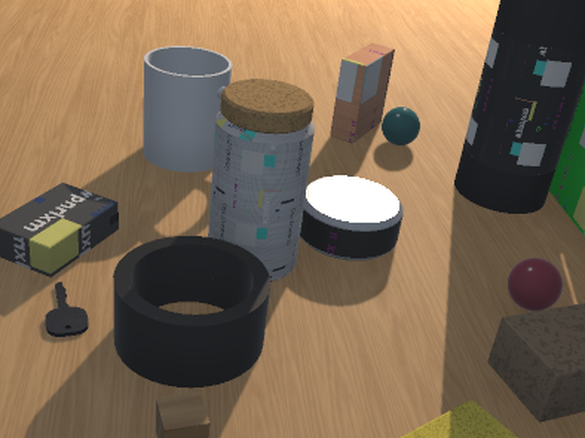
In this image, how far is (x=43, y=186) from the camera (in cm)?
65.7

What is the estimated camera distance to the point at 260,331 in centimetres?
48.5

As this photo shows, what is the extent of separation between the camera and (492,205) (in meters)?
0.711

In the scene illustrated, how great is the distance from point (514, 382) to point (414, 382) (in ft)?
0.211

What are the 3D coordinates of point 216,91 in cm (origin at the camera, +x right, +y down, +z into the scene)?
(-6.6, -11.1, 68.1)

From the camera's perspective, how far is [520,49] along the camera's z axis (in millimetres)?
644

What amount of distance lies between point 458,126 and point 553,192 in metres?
0.161

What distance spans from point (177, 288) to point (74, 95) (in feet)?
1.228

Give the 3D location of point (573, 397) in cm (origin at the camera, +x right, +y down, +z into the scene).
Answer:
(17.5, 11.1, 47.5)

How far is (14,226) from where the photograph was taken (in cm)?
55.3

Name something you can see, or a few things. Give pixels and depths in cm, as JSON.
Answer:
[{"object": "ball", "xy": [401, 126], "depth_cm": 78.8}, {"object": "box", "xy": [564, 361], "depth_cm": 46.8}, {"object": "block", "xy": [181, 426], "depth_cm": 40.8}]

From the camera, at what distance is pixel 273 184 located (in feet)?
1.715

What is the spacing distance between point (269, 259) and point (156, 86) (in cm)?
21.2

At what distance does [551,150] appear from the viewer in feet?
2.249

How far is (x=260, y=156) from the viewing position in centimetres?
51.1
